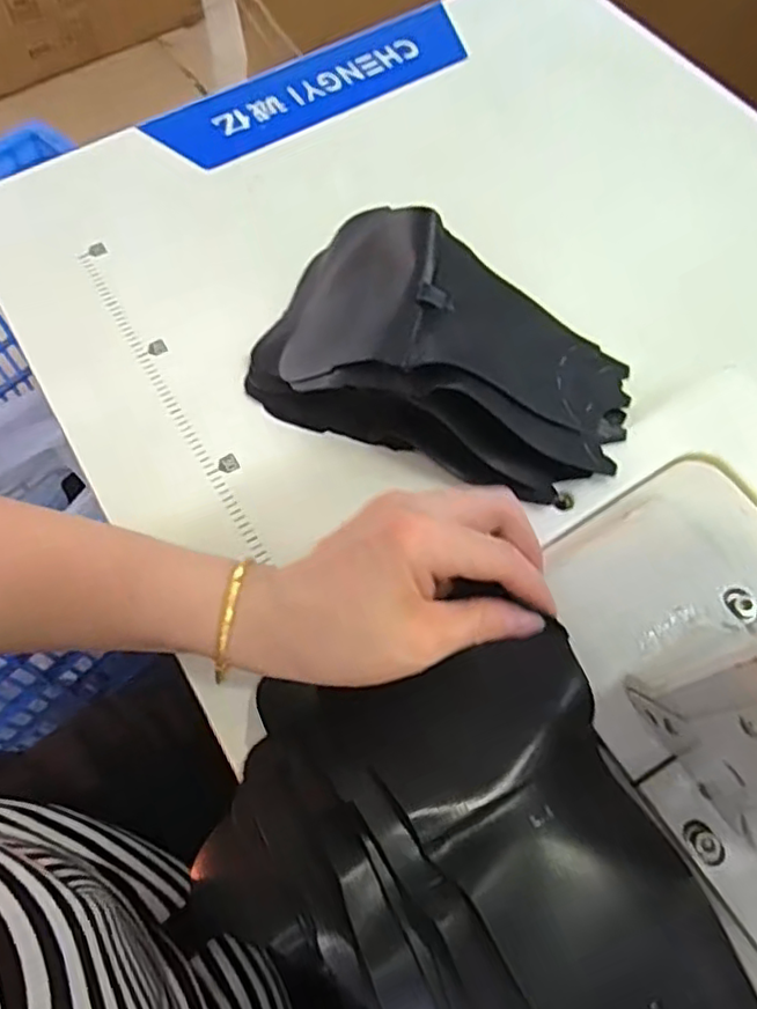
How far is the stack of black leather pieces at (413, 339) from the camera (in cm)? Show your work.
Endpoints: (251, 350), (615, 471)
Physical size ≈ 21.9 cm
Size in the image = √((615 - 251)² + (471 - 350)²) = 384 px
Focal length ≈ 700 px
Distance = focal length · physical size / size in the image = 700 · 21.9 / 384 = 39.9 cm
